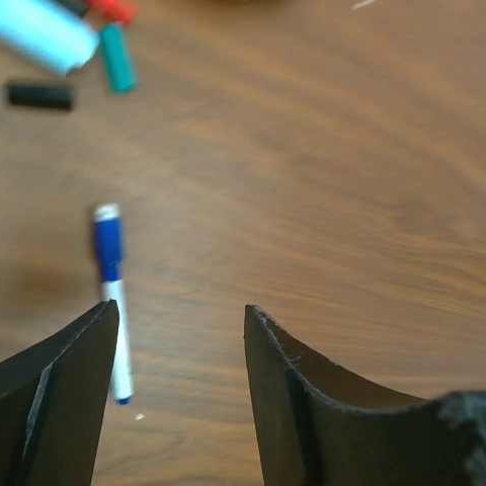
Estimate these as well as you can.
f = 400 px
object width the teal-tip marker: 13 mm
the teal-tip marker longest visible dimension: 32 mm
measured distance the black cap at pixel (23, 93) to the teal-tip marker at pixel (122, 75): 48 mm
